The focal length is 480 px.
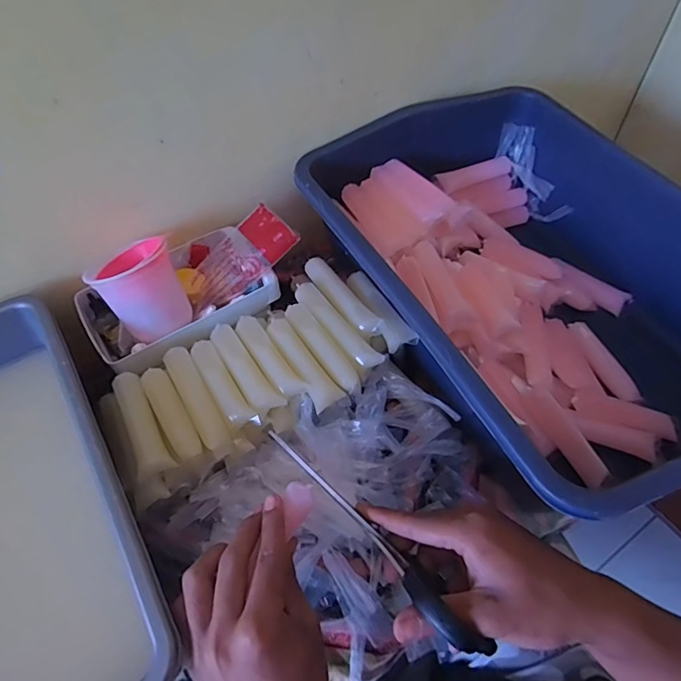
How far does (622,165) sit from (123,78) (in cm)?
51.0

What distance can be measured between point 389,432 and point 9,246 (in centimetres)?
41.1

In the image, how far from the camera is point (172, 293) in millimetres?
500

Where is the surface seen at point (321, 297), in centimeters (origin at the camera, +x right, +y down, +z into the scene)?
(-2.0, -4.7, 52.3)

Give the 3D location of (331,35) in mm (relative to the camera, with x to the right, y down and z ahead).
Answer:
(-9, -317, 502)

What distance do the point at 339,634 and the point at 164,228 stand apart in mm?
427

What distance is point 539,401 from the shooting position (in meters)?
0.48

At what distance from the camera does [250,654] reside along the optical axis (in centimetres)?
28.3

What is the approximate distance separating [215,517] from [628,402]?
0.43m

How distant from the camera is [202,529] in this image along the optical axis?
0.44 m

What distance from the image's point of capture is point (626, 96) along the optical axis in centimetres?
92.3

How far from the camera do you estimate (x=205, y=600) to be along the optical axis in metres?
0.32

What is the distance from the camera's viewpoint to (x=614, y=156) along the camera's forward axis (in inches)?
20.92

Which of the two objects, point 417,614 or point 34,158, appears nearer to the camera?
point 417,614

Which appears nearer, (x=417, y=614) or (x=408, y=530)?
(x=417, y=614)

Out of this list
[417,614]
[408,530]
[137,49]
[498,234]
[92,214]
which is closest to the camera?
[417,614]

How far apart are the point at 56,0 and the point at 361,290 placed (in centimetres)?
35.2

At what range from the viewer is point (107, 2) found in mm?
383

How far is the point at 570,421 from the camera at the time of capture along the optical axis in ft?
1.60

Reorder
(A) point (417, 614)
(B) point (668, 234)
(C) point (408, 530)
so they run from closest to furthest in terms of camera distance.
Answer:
(A) point (417, 614) → (C) point (408, 530) → (B) point (668, 234)

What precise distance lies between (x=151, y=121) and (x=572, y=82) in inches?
31.85

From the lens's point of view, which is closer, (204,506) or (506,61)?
(204,506)

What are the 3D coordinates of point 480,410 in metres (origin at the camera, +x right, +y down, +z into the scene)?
(0.110, 0.055, 0.377)
